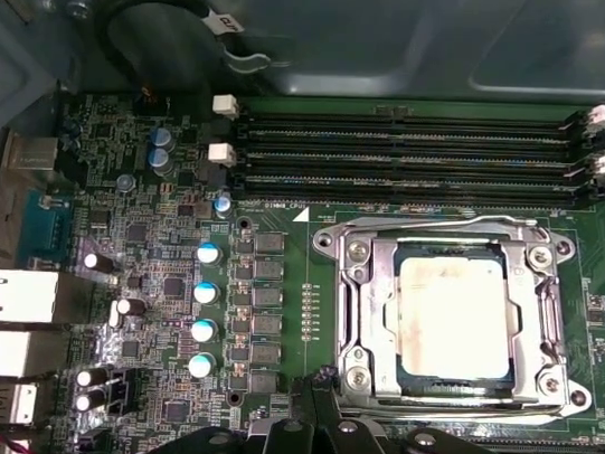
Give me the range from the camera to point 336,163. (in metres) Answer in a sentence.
In camera coordinates, point 336,163 has a depth of 0.182 metres.
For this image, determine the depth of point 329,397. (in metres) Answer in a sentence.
Looking through the camera, point 329,397 is about 0.131 metres away.
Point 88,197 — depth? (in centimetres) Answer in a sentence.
The range from the camera to point 88,197 is 17.9 centimetres.
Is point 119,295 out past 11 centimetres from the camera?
Yep.
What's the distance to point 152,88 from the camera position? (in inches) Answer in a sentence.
The z-distance from the camera to point 152,88 is 7.3 inches.
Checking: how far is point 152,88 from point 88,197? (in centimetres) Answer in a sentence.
A string stretched from point 152,88 to point 88,197 would measure 5.3 centimetres.
